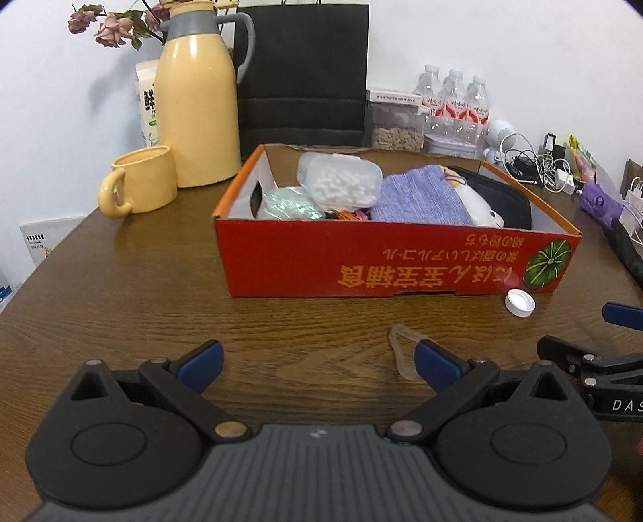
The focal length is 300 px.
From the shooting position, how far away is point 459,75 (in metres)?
0.524

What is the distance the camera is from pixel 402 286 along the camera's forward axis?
0.754ft

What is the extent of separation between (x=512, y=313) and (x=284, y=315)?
19.6 centimetres

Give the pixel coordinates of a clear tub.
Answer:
(342, 183)

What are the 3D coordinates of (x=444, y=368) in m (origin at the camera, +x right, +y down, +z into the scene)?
(0.049, 0.039, 0.106)

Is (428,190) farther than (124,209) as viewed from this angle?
No

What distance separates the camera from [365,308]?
228 mm

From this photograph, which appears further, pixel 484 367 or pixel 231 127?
pixel 231 127

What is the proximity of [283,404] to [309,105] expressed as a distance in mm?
516

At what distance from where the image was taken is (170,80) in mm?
337

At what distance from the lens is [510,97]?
22.13 inches

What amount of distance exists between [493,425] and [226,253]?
0.193 m

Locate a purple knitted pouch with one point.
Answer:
(418, 199)

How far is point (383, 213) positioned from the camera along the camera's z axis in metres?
0.275

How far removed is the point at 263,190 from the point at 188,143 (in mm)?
175

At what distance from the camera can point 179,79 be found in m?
0.338

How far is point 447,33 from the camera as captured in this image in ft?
1.586

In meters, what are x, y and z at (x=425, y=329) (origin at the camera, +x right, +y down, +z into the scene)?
(0.079, 0.045, 0.210)

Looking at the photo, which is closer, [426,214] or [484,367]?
[484,367]
